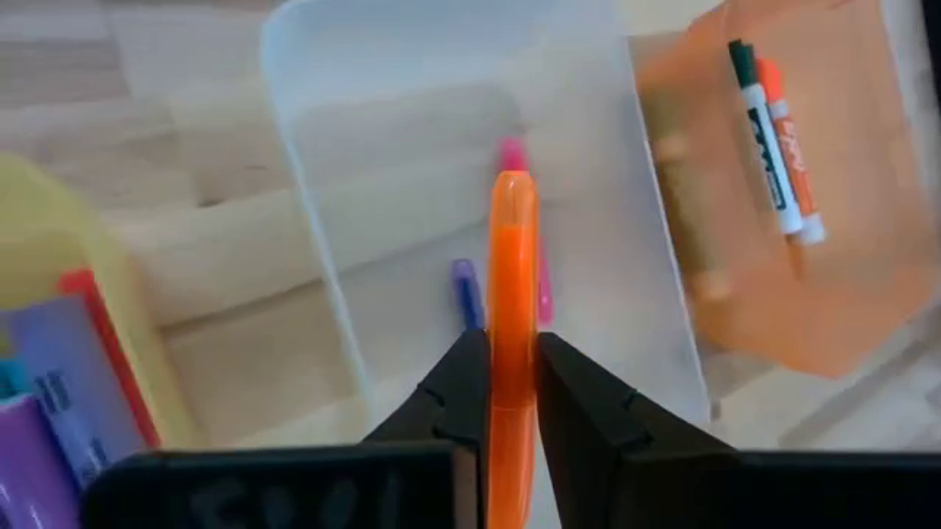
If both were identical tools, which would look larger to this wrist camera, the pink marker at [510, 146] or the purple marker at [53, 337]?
the purple marker
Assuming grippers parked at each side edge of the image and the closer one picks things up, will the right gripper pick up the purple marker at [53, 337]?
no
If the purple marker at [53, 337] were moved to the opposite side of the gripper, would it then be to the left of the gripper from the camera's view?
no
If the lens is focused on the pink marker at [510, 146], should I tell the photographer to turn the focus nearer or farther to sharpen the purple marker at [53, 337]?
nearer
